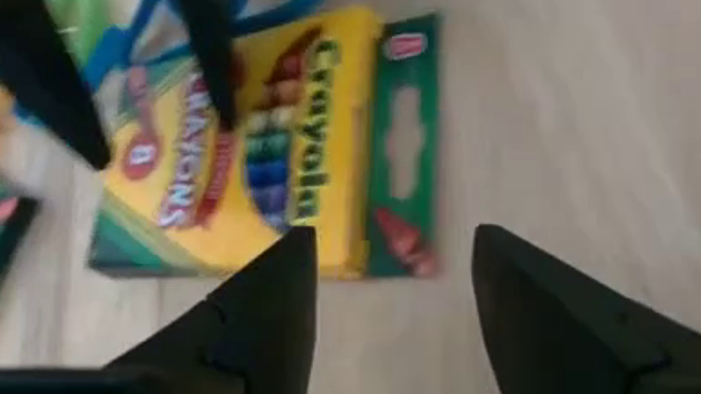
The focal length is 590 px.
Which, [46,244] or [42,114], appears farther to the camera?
[46,244]

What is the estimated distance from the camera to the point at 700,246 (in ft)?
0.372

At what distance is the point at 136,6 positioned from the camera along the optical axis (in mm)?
227

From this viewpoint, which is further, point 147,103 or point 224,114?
point 147,103

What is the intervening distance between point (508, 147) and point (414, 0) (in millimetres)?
53

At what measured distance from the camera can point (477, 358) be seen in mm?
129

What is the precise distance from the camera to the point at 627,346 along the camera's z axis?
64mm

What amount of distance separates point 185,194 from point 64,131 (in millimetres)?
37

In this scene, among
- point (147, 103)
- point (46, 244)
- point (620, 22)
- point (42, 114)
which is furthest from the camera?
point (46, 244)

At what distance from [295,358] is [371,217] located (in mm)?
69

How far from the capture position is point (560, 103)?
13.3cm

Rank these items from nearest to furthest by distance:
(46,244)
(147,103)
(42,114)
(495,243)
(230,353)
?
(230,353)
(495,243)
(42,114)
(147,103)
(46,244)

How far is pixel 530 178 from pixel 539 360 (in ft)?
0.197

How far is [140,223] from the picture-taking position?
7.01 inches

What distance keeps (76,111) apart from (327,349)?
9.3cm

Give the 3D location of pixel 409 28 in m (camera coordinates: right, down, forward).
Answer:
(0.016, -0.047, 0.158)

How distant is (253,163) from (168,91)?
0.165 ft

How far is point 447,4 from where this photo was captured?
15.5 cm

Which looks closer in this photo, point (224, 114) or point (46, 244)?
point (224, 114)

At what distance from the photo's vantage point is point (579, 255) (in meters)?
0.124

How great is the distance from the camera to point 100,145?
0.162m

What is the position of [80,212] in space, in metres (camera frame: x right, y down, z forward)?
(-0.099, 0.005, 0.211)

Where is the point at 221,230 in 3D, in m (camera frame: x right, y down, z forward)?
(-0.036, 0.009, 0.161)
